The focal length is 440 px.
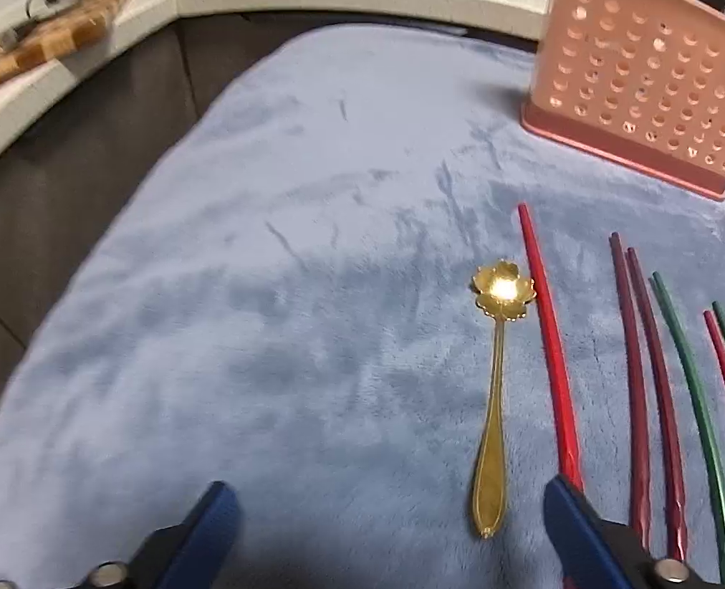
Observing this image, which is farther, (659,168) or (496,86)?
(496,86)

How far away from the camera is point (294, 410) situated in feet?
0.49

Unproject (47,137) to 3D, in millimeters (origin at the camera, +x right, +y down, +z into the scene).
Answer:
(-323, -175, 349)

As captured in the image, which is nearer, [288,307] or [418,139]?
[288,307]

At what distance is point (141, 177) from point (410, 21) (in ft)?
1.30

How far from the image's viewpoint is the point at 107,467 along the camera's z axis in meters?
0.13

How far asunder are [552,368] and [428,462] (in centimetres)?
6.5

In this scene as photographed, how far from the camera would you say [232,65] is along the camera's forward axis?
0.55 m

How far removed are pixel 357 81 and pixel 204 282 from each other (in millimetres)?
235

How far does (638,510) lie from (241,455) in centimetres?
14.6

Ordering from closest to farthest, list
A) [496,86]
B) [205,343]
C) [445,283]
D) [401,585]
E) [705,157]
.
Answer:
[401,585], [205,343], [445,283], [705,157], [496,86]

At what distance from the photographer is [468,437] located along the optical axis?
0.15 meters

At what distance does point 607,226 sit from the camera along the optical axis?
22.7 cm

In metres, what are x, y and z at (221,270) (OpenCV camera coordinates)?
(-0.065, -0.012, 0.195)

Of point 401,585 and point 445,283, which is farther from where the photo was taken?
point 445,283

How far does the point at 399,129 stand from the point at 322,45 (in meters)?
0.21

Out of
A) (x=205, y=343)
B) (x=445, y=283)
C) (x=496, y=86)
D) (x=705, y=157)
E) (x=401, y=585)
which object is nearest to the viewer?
(x=401, y=585)

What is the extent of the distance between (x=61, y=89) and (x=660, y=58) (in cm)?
51.2

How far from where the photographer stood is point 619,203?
9.56 inches

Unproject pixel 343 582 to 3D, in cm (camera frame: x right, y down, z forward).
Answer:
(-0.7, 8.7, 11.4)

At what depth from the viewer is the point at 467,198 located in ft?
0.76

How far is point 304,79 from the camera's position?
0.34 meters

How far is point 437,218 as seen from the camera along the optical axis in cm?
22.0
